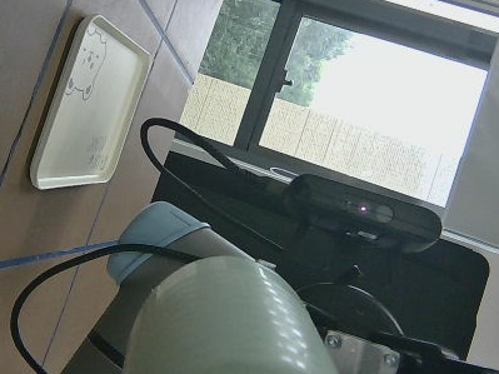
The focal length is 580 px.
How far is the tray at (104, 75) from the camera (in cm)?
79.4
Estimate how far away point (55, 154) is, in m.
0.739
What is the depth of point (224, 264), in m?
0.197
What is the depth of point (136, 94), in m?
0.973
